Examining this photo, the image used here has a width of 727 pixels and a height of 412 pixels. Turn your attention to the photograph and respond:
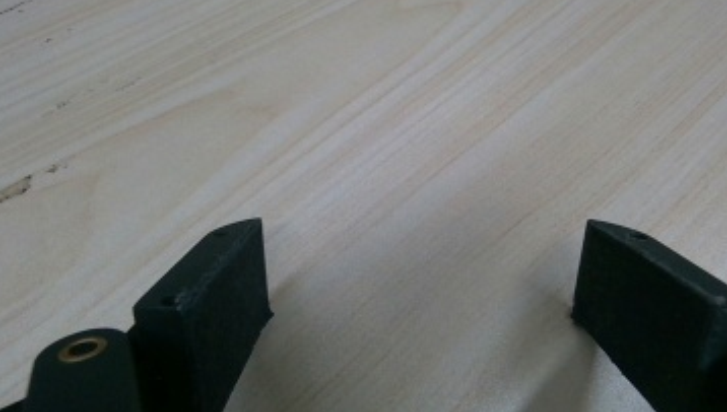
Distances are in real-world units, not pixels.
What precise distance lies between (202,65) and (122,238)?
6.6cm

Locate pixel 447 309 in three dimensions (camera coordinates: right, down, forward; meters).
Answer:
(0.021, 0.025, 0.106)

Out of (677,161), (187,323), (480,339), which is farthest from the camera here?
(677,161)

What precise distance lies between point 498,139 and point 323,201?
56 mm

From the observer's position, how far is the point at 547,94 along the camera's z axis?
14.0cm

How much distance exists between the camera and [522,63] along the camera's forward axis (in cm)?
14.8

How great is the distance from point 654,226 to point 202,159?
128mm

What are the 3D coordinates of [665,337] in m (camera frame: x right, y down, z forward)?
(0.048, 0.021, 0.066)

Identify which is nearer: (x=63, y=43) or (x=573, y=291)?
(x=573, y=291)

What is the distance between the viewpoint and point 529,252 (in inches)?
4.42

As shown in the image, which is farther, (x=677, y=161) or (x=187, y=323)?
(x=677, y=161)

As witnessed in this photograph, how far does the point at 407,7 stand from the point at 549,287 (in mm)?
114

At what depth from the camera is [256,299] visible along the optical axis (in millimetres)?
89

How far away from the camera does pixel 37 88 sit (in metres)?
0.15

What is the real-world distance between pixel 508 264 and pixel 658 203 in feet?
0.16

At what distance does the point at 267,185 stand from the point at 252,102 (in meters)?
0.03

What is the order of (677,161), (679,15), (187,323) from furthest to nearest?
(679,15), (677,161), (187,323)

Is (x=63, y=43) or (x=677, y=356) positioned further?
(x=63, y=43)

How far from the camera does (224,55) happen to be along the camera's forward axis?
15.5 centimetres

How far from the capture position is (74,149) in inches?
5.34

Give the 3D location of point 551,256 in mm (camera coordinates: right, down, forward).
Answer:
(49, 13, 111)

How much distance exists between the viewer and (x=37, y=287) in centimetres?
11.3

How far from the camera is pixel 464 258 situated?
0.11 metres
